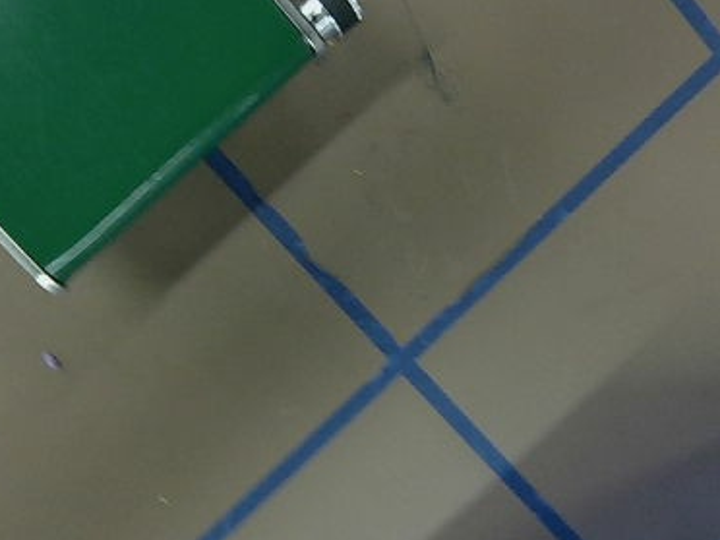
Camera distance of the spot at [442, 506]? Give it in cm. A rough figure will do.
about 50 cm
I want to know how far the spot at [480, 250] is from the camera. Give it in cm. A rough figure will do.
about 49 cm
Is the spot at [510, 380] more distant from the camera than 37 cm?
yes
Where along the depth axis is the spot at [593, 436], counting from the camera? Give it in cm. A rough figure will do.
about 51 cm
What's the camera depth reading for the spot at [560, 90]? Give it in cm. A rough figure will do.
about 48 cm
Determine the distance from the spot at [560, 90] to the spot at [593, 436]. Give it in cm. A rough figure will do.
about 19 cm
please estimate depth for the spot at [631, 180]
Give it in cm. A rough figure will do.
about 49 cm
